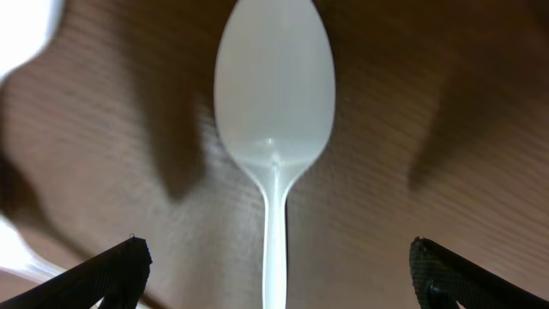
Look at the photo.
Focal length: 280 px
The camera is separated from the surface at [85, 221] by 4.4 inches.
The camera is separated from the surface at [357, 101] by 3.5 inches.
The camera is separated from the surface at [46, 261] by 4.9 inches.
The camera is separated from the surface at [246, 133] by 3.4 inches.
The camera is separated from the surface at [358, 221] by 4.5 inches.
The camera is separated from the surface at [129, 99] by 3.4 inches.
The Euclidean distance from the surface at [345, 142] to the surface at [46, 261] measures 5.5 inches.
The surface at [345, 142] lies at roughly 3.7 inches from the camera.
